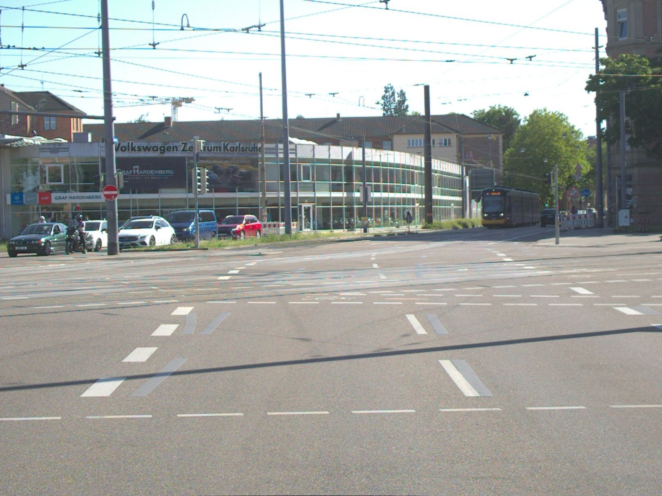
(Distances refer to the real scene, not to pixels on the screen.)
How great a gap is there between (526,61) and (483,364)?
2441cm

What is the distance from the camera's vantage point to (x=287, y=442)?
32.4 ft

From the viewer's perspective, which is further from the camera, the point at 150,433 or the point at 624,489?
the point at 150,433

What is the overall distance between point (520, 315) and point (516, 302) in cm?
231

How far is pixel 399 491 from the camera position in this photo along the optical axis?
26.4ft

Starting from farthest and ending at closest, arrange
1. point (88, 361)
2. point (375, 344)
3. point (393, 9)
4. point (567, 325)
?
point (393, 9)
point (567, 325)
point (375, 344)
point (88, 361)

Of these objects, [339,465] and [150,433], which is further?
[150,433]

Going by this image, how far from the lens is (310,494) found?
7975 mm

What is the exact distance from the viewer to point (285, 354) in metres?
15.9

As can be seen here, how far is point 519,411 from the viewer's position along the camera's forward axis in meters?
11.5

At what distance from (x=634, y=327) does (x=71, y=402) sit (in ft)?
31.7

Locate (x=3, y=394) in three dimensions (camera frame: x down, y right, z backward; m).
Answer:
(1.29, -2.90, -12.50)

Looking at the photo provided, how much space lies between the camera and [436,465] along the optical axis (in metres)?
8.92

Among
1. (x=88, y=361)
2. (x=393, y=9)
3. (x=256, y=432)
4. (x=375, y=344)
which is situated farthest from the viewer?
(x=393, y=9)

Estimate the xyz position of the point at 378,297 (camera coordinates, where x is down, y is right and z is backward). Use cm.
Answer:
(84, 81, -2425)

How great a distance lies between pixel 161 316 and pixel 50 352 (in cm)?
461

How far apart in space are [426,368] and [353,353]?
1.77 meters

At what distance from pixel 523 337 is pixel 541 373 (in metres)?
3.67

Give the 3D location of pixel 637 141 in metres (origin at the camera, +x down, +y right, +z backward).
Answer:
(-5.58, 16.14, -75.00)

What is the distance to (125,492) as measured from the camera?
798cm

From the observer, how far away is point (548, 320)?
66.2ft

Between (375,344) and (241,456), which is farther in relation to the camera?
(375,344)

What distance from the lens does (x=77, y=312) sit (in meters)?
21.4
